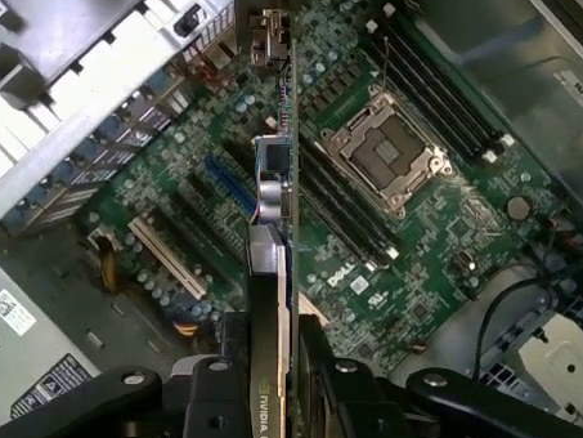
**Question:** Check whether the width of the processor chip near x=381, y=147 is under 6 centimeters.
**Answer:** No

**Question:** how far is the motherboard near x=424, y=199 from the processor chip near x=381, y=147 in real life
A rough figure will do.
**Answer:** 6 centimeters

